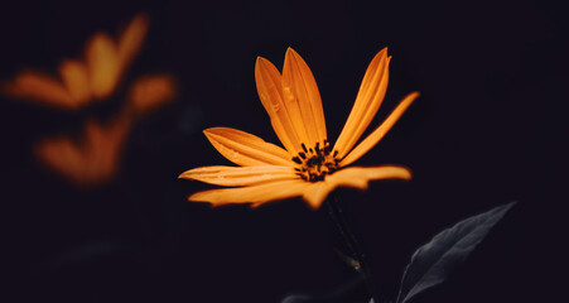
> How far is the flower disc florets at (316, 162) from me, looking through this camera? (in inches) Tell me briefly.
Along the camera's viewing axis, the flower disc florets at (316, 162) is 9.7in out.
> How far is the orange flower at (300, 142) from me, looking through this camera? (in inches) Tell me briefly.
Along the camera's viewing axis, the orange flower at (300, 142) is 10.1in out.
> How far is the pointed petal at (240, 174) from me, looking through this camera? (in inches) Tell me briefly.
Along the camera's viewing axis, the pointed petal at (240, 174) is 9.2in out.
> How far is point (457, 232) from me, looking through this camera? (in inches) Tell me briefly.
Along the camera's viewing axis, point (457, 232) is 8.8in out.
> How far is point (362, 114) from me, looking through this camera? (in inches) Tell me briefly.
Along the camera's viewing axis, point (362, 114) is 9.3in out.
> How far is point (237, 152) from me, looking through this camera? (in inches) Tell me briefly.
Along the camera's viewing axis, point (237, 152) is 9.6in out.
